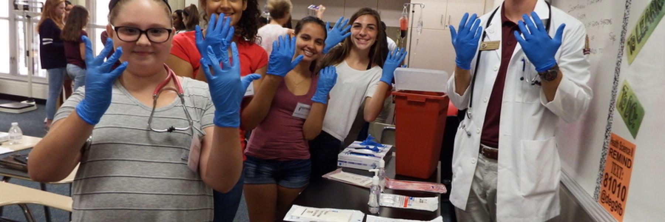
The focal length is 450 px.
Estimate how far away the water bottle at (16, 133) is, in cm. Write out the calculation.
Endpoints: (14, 122), (16, 144)
Actual size ≈ 11.9 cm
Apparent size = √((16 - 14)² + (144 - 122)²) = 22 px
Depth = focal length × actual size / apparent size = 450 × 11.9 / 22 = 243.4 cm
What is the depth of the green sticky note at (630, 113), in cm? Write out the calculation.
Endpoints: (624, 80), (635, 138)
Actual size ≈ 17.8 cm
Apparent size = √((635 - 624)² + (138 - 80)²) = 59 px
Depth = focal length × actual size / apparent size = 450 × 17.8 / 59 = 135.8 cm
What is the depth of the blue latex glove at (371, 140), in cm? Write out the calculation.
Endpoints: (360, 143), (383, 146)
Actual size ≈ 12.4 cm
Apparent size = √((383 - 360)² + (146 - 143)²) = 23 px
Depth = focal length × actual size / apparent size = 450 × 12.4 / 23 = 242.6 cm
